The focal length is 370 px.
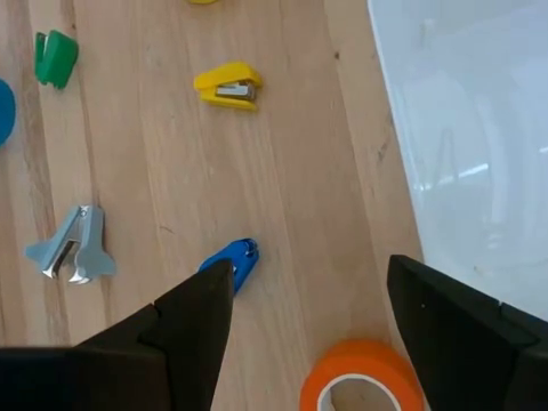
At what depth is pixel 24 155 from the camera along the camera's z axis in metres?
0.303

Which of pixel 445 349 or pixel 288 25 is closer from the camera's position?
pixel 445 349

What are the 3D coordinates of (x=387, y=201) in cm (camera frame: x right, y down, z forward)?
(6.2, -0.2, 20.1)

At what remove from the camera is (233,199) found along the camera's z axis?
23.4 cm

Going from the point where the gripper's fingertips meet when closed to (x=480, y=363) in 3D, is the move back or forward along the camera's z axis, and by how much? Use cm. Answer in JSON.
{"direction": "back", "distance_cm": 4.4}

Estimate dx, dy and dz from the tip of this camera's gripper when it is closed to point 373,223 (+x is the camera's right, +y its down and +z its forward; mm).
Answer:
(44, -9, 94)

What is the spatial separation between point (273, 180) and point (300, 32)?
91mm

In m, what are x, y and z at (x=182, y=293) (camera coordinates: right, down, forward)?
(-0.020, 0.019, 0.079)

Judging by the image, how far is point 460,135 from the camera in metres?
0.188

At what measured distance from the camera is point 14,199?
0.306m

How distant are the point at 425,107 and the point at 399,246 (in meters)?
0.075

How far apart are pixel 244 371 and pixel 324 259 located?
3.44 inches

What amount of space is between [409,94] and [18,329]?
0.340 m

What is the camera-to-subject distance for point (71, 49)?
0.280m

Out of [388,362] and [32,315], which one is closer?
[388,362]

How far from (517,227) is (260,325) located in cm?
14.9

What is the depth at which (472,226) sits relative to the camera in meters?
0.184

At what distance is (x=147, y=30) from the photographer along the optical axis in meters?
0.262

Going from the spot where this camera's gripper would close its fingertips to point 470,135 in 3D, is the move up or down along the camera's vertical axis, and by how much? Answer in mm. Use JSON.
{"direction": "up", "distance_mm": 55}

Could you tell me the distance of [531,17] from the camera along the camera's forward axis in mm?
177

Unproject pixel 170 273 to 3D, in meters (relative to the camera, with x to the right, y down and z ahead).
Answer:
(-0.070, 0.046, 0.249)

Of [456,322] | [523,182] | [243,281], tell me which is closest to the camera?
[456,322]

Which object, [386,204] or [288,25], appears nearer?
[386,204]

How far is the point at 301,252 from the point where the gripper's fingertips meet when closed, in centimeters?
10.9

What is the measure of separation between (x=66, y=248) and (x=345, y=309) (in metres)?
0.197

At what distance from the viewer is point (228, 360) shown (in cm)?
23.1

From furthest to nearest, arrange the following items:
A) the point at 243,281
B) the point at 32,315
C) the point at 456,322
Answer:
the point at 32,315 > the point at 243,281 > the point at 456,322
